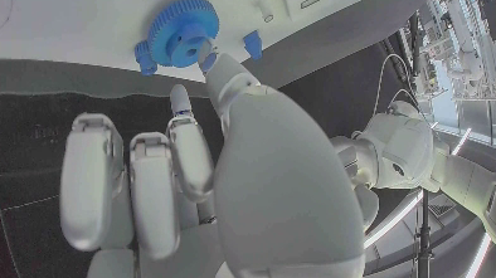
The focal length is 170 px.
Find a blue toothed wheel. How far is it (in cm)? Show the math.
Position in the image: (176, 34)
Edge pixels: (158, 63), (205, 0)
Size in the image = sqrt((205 - 158)^2 + (63 - 0)^2) = 79 px
Actual size: about 5.7 cm
Depth = focal length * actual size / size in the image = 170 * 5.7 / 79 = 12.3 cm
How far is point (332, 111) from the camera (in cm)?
59.7
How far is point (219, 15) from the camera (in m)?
0.145
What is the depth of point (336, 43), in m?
0.334
